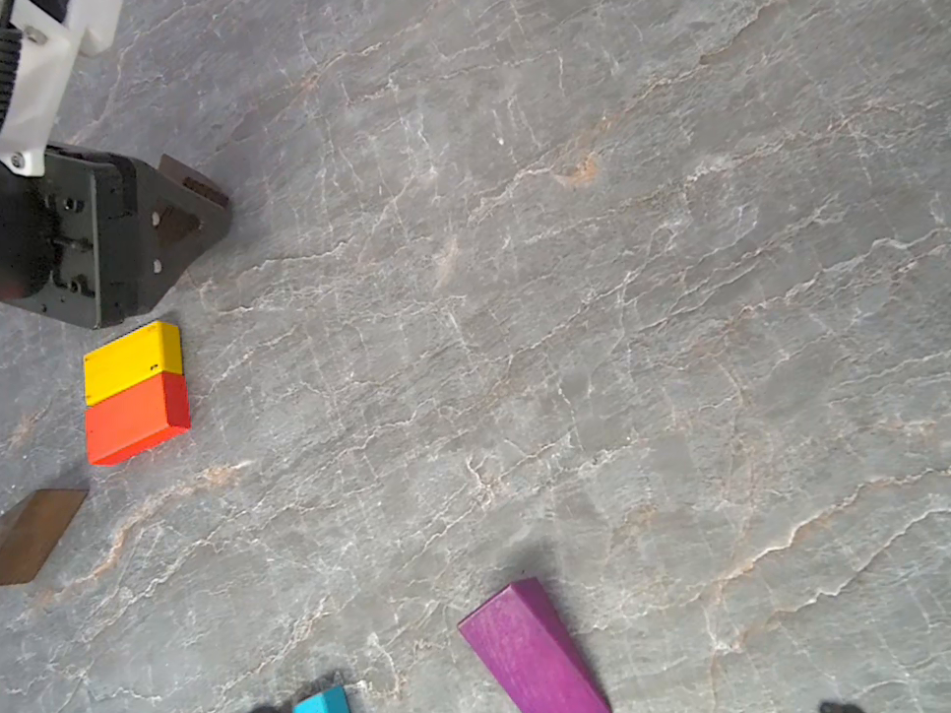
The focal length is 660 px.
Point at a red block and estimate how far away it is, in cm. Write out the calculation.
Position in the image: (139, 417)
Opposite edges: (87, 442), (187, 395)
Span in the image = √((187 - 87)² + (442 - 395)²) = 110 px
Actual span ≈ 6.3 cm
Distance = focal length · actual span / span in the image = 660 · 6.3 / 110 = 37.8 cm
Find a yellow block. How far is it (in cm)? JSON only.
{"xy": [145, 355], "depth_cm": 36.7}
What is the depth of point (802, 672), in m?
0.24
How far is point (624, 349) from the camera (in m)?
0.29
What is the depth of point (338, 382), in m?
0.34
